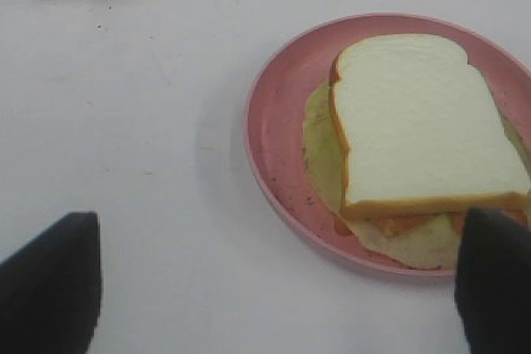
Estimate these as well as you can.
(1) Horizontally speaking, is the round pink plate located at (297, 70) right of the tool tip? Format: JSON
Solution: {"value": true}
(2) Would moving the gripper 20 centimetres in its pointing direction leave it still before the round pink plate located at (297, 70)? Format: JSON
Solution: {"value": true}
